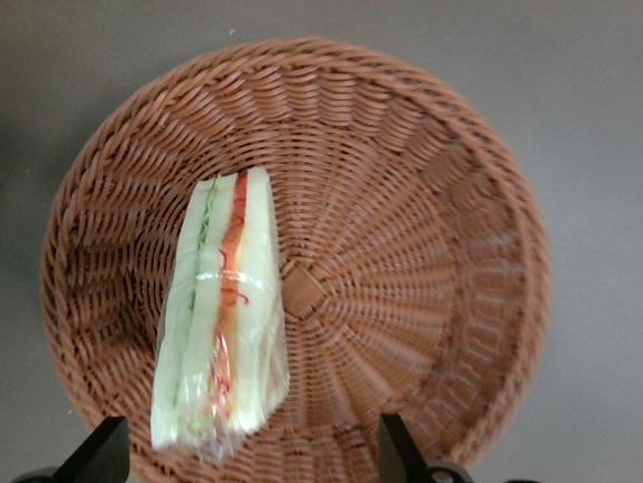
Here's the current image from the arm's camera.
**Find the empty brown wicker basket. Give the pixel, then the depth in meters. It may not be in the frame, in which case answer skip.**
skip

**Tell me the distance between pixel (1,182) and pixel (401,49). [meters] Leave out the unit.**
0.282

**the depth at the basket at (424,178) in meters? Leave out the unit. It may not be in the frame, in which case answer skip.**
0.284

